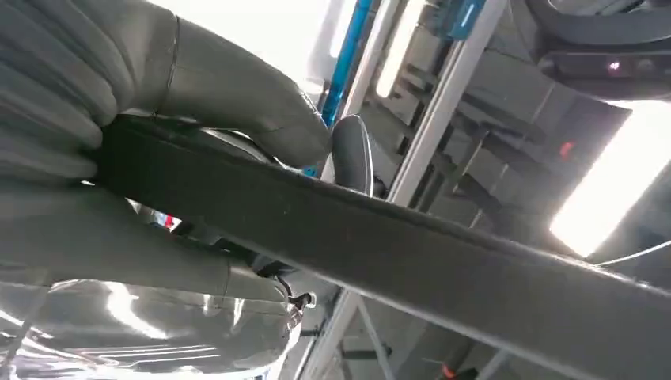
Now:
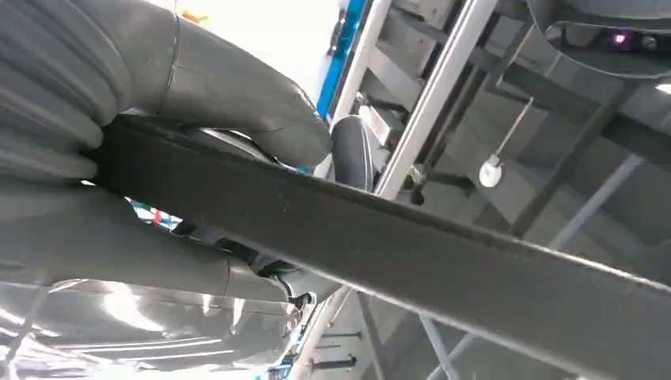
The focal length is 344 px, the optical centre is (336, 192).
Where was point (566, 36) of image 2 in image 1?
[558, 67]
